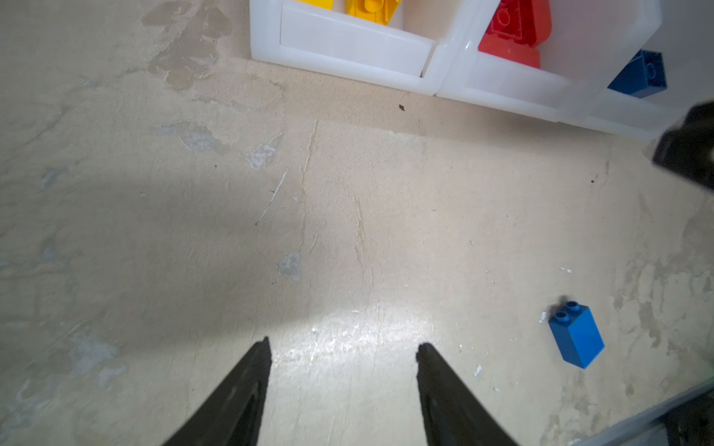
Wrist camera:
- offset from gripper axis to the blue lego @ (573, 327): Right 18.8 cm, down 8.2 cm
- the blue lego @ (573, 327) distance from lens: 20.7 cm
